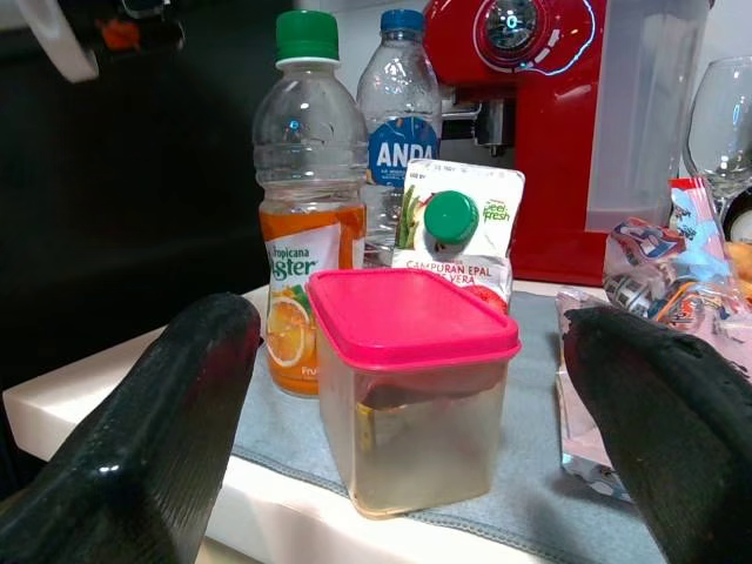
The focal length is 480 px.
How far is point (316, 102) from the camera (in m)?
0.24
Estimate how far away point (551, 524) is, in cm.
16.5
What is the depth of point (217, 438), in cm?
7.7
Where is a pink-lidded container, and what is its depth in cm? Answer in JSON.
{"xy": [414, 353], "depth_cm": 15.9}
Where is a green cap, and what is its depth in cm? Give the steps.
Location: (307, 32)
Edge pixels: (276, 36), (337, 35)
Size in pixels = sqrt((337 - 276)^2 + (36 - 35)^2) = 61 px
Real size: about 3.0 cm
Distance = focal length * real size / size in pixels = 480 * 3.0 / 61 = 23.6 cm
